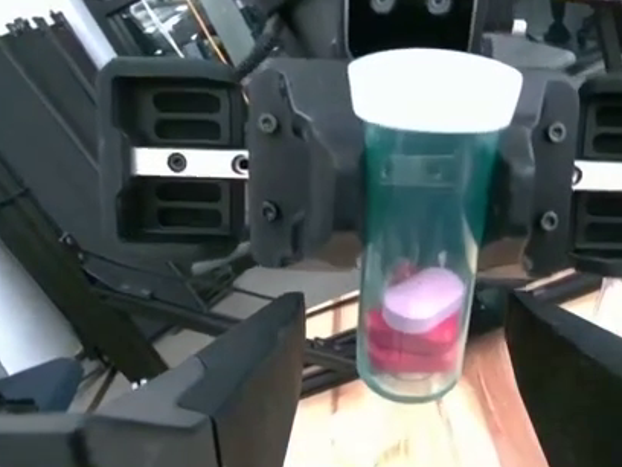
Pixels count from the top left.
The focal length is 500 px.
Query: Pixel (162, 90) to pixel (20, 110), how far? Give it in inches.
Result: Estimated: 118.2 in.
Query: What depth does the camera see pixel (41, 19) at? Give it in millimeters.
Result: Close to 2927 mm.
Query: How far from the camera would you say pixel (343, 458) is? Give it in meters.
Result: Pixel (343, 458) sits about 0.497 m away.
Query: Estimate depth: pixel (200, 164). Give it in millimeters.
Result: 149 mm.
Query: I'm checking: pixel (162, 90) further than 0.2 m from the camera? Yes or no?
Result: No.
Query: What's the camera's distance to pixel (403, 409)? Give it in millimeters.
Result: It's roughly 512 mm from the lens.
